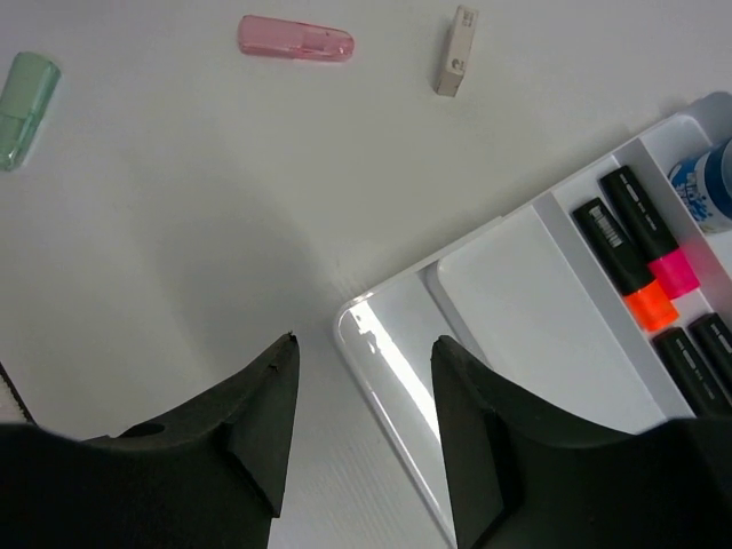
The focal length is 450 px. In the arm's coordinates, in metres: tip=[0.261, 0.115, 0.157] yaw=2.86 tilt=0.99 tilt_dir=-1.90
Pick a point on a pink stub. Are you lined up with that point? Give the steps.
Pink stub: at (263, 34)
Where the gripper would land, going straight down: (352, 342)
Offset right in the picture ≈ -0.066 m
Offset up in the picture ≈ 0.225 m
Picture right, in the arm's axes = (cos(yaw), sin(yaw)) = (cos(2.86), sin(2.86)) = (-0.961, 0.278)
Picture up, in the arm's axes = (-sin(yaw), cos(yaw)) = (-0.278, -0.961)
Move = offset right · picture right + offset up · picture up = -0.066 · (-0.961, 0.278) + 0.225 · (-0.278, -0.961) = (0.001, -0.235) m
Target = tip + move = (0.261, 0.115) + (0.001, -0.235) = (0.262, -0.120) m
Length of the move = √(0.001² + (-0.235)²) = 0.235 m
Lined up (within 0.02 m)? 0.235 ≥ 0.02, so no
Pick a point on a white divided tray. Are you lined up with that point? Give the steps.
White divided tray: at (519, 288)
Where the gripper would land, going straight down: (352, 342)
Offset right in the picture ≈ 0.122 m
Offset up in the picture ≈ 0.037 m
Picture right, in the arm's axes = (cos(yaw), sin(yaw)) = (cos(2.86), sin(2.86)) = (-0.961, 0.278)
Picture up, in the arm's axes = (-sin(yaw), cos(yaw)) = (-0.278, -0.961)
Move = offset right · picture right + offset up · picture up = 0.122 · (-0.961, 0.278) + 0.037 · (-0.278, -0.961) = (-0.128, -0.002) m
Target = tip + move = (0.261, 0.115) + (-0.128, -0.002) = (0.133, 0.113) m
Length of the move = √((-0.128)² + (-0.002)²) = 0.128 m
Lined up (within 0.02 m)? 0.128 ≥ 0.02, so no
